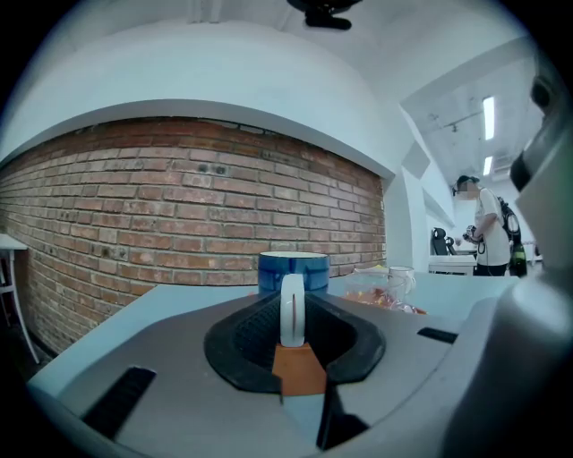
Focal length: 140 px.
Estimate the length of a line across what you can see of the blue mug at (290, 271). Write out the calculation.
Actual size ~ 6.7 cm
Edge pixels: (259, 271), (329, 271)
Size in the image = 329 - 259 = 70 px
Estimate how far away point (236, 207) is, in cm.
48.6
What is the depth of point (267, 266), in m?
0.121
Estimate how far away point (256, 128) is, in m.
0.541
